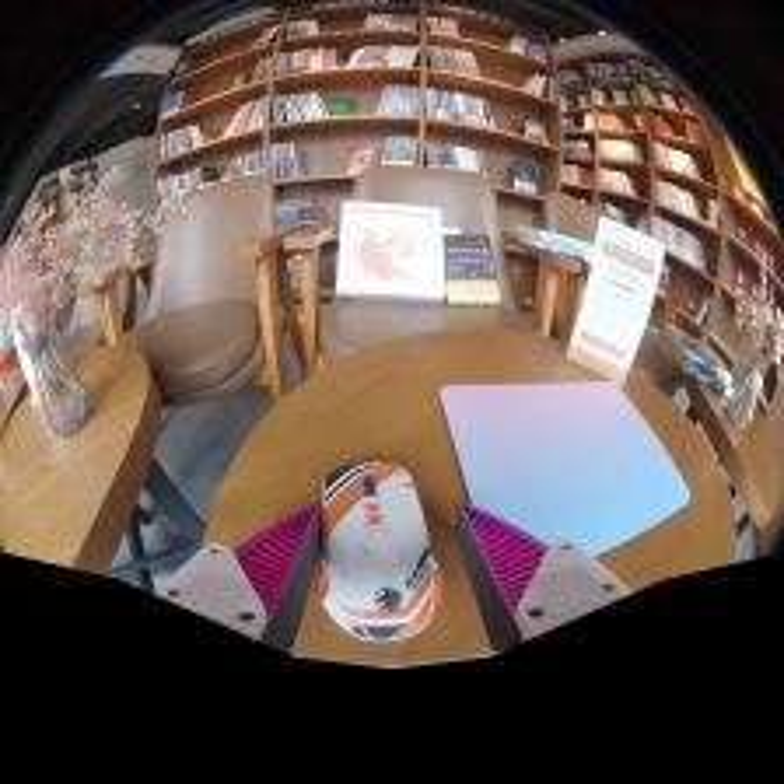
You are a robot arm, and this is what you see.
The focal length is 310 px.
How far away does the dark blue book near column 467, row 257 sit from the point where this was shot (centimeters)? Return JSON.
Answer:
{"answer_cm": 78.0}
